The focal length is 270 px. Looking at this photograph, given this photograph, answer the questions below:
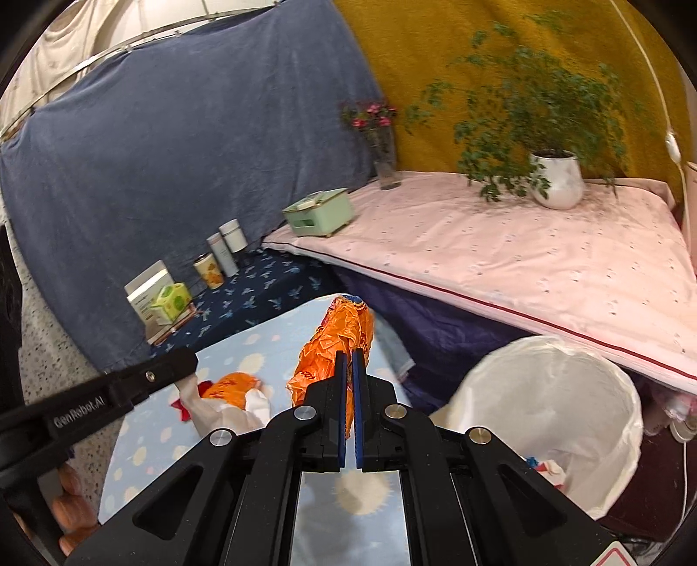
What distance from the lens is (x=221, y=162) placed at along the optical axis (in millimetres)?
912

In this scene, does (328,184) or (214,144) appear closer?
(214,144)

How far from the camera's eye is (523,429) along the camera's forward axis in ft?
1.152

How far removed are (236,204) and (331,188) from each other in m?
0.456

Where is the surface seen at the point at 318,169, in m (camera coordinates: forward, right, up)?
(1.148, -0.147, 0.568)

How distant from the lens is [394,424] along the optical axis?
0.242 feet

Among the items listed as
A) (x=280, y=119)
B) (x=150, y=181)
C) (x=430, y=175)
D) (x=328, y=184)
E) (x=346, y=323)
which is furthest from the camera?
(x=328, y=184)

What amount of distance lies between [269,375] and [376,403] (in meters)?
0.407

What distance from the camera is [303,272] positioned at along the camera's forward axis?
0.908 meters

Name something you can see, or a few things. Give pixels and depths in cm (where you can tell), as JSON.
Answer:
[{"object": "white liner", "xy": [566, 383], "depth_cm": 27.7}, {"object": "crinkled orange plastic bag", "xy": [331, 348]}, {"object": "tissue", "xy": [227, 409]}]

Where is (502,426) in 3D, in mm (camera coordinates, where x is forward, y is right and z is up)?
(363, 256, -226)

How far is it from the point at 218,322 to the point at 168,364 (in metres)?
0.705

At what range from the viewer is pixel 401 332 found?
0.920 m

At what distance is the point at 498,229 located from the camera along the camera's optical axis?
1.752 feet

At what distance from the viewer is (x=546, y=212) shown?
20.56 inches

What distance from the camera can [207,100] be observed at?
772 mm

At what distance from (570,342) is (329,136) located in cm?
120.6

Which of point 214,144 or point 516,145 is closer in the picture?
point 516,145
